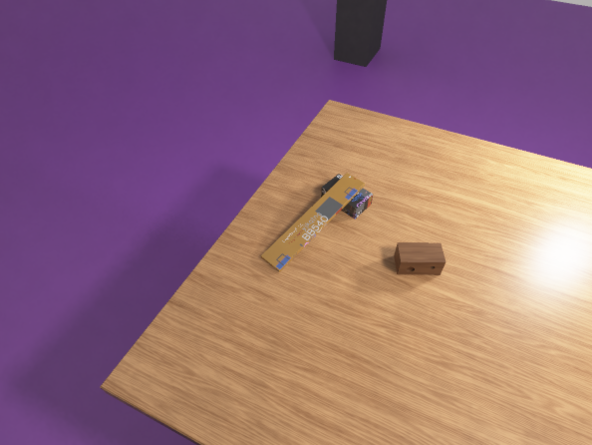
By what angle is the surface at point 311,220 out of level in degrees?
9

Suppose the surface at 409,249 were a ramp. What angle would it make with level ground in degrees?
0

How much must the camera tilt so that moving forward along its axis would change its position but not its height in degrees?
49

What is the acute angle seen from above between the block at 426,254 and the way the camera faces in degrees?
87

